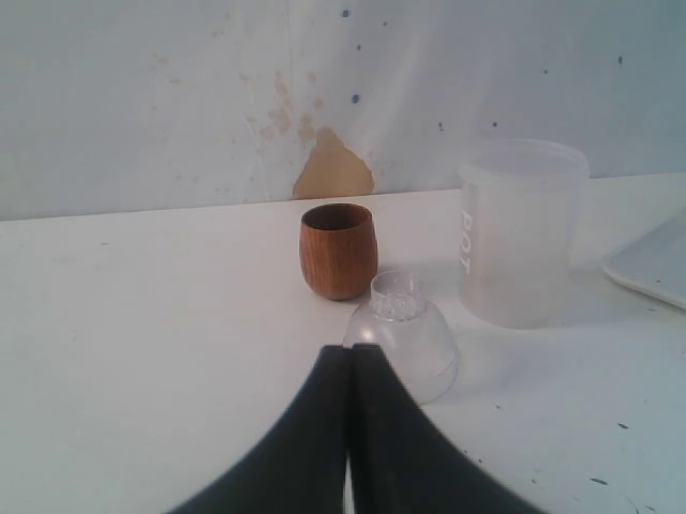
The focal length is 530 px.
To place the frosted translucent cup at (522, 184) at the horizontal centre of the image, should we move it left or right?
left
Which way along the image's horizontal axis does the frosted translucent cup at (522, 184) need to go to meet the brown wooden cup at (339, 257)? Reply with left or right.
left
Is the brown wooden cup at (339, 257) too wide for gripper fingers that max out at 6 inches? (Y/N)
N
